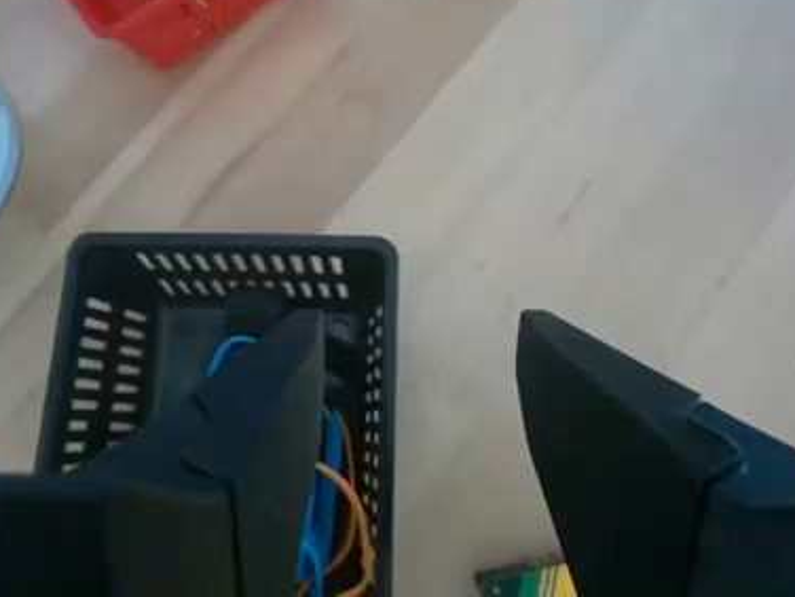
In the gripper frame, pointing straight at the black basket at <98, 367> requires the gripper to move down.
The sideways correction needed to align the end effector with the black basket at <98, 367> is 10 cm to the left.
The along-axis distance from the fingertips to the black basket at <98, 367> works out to 11 cm.
